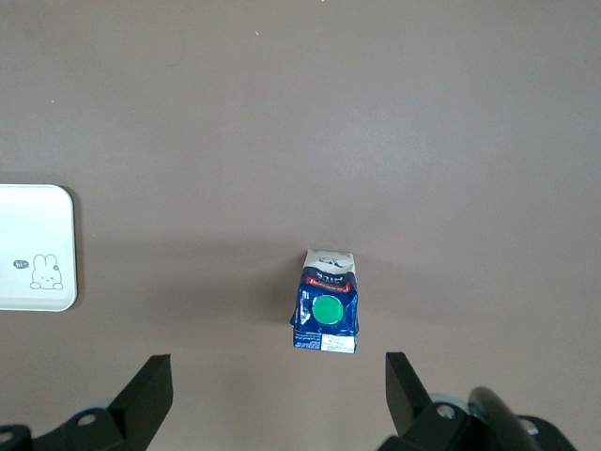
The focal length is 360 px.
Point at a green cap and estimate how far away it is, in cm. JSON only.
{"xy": [329, 310], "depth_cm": 40.5}
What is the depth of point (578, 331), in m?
0.59
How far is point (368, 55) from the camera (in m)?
0.57
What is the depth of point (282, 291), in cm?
61.5
